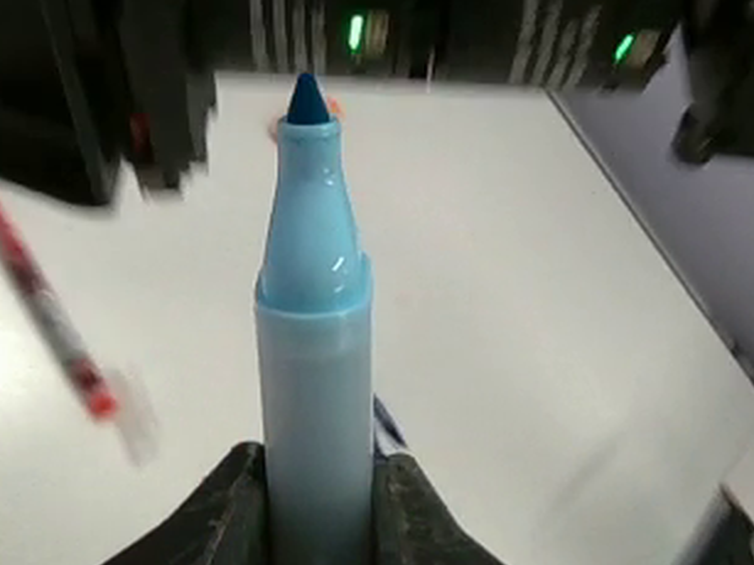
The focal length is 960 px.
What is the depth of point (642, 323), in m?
0.703
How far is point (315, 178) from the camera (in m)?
0.109
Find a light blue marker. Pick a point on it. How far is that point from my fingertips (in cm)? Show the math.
Where the fingertips would meet: at (325, 467), depth ≈ 14.9 cm
Light blue marker: at (315, 281), depth ≈ 11.0 cm
Forward = object depth - fingertip depth = 11.0 - 14.9 = -3.9 cm
Right of the fingertips ≈ 0.0 cm
Down from the fingertips ≈ -2.5 cm
Total distance = √(forward² + right² + down²) = √((-3.9)² + 0.0² + (-2.5)²) = 4.6 cm
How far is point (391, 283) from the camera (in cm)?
55.8
